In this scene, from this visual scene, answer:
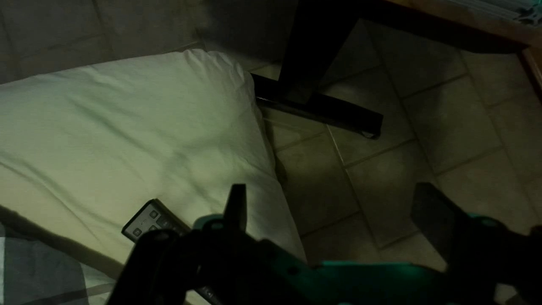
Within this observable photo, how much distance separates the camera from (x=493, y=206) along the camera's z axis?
45.18 inches

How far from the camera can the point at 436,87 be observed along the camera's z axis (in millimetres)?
1181

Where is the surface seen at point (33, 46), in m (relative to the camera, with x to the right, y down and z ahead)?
(-0.843, -0.377, 1.094)

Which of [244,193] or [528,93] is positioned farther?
[528,93]

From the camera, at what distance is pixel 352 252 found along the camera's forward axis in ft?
3.528

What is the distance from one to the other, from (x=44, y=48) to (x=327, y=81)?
1.016 m

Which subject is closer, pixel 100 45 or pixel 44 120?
pixel 44 120

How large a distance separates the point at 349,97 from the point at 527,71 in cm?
72.3

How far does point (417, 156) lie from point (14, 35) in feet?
4.930

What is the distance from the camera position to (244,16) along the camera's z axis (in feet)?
3.847

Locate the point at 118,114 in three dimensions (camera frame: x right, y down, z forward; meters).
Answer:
(-0.203, -0.052, 0.409)

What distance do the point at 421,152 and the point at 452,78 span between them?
1.056ft

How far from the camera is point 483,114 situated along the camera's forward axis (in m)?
1.186

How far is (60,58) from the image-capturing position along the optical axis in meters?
1.095

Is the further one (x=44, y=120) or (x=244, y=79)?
(x=244, y=79)

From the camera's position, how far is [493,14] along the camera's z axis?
1.303 ft

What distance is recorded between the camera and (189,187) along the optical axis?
397mm

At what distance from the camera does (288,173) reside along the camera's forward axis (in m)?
1.094

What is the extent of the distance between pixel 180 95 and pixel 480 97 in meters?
1.204

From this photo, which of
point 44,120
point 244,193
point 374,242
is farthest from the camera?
point 374,242

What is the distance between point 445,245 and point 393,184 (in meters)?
1.055

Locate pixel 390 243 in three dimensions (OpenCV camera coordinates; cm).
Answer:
(41.2, 31.6, 109.3)

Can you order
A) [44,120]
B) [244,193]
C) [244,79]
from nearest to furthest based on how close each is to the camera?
[244,193], [44,120], [244,79]
